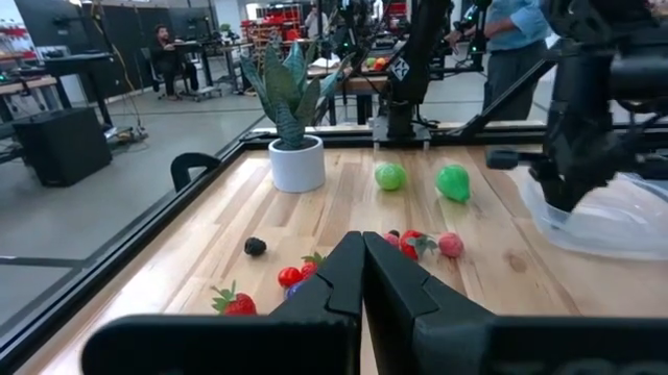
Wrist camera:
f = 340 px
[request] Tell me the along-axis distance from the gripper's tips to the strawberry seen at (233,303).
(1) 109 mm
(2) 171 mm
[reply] 2
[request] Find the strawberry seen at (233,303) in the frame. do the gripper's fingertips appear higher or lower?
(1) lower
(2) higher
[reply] 2
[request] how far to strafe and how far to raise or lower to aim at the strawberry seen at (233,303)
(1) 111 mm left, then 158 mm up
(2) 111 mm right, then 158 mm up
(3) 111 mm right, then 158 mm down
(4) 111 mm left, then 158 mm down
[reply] 4
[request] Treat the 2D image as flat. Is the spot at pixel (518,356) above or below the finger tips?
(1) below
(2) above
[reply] 1
